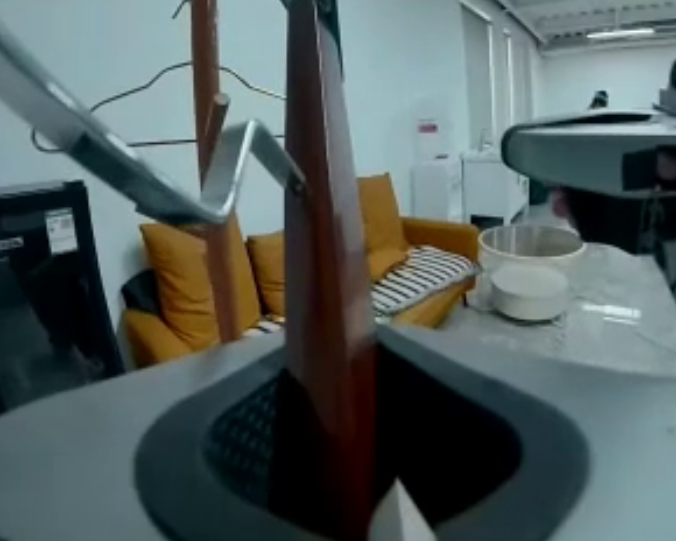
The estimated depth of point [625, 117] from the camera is 0.6 feet.
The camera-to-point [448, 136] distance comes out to 7.8 feet.
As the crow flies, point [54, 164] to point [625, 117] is 4.7 feet.
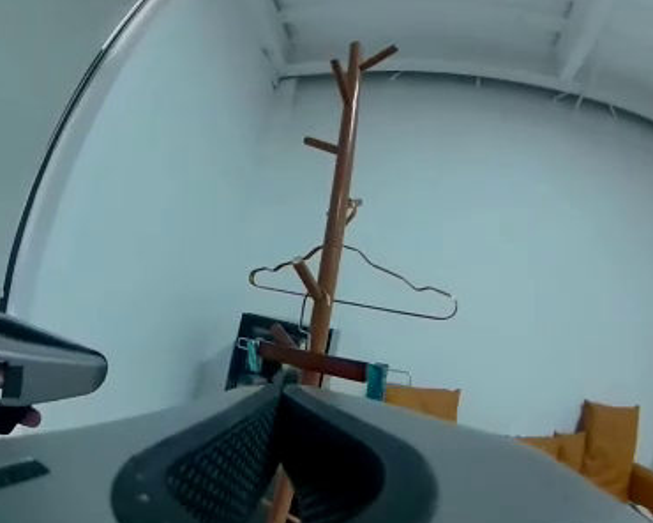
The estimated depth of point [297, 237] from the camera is 5.2 feet.
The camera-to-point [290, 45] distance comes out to 5.5 feet.
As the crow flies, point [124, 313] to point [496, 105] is 7.8 feet.
